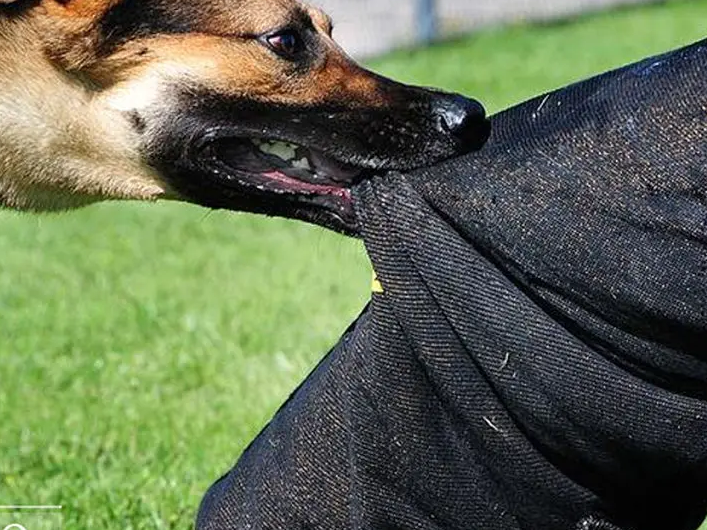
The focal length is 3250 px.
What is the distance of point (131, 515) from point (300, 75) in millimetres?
2121

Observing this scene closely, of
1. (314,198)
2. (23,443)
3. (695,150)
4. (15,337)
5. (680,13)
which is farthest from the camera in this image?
(680,13)

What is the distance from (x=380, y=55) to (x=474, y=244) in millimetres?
18565

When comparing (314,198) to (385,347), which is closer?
(385,347)

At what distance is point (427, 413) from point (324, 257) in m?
8.84

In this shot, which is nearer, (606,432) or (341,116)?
(606,432)

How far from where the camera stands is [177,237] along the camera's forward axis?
14.4 meters

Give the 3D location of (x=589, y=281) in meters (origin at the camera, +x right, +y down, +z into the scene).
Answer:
(0.34, 0.02, 4.67)

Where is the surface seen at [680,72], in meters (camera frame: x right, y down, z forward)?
(0.47, -0.28, 4.70)

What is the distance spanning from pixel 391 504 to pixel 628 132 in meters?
0.82

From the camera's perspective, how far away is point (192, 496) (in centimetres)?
839

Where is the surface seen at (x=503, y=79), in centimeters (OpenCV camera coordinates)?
(98, -121, 2124)

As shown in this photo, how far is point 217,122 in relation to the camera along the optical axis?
20.8 ft

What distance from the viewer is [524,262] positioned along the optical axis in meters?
4.77

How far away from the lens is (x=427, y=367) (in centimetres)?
498

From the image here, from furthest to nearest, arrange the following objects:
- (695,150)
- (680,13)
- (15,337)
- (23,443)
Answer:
(680,13) → (15,337) → (23,443) → (695,150)

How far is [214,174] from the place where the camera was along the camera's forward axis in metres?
6.40

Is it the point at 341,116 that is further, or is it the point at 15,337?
the point at 15,337

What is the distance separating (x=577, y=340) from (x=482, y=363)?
166 millimetres

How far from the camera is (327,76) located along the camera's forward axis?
6344 mm

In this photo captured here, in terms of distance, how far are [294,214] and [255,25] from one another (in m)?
0.42

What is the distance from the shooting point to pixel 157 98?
6.35 m

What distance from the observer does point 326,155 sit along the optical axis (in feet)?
20.3
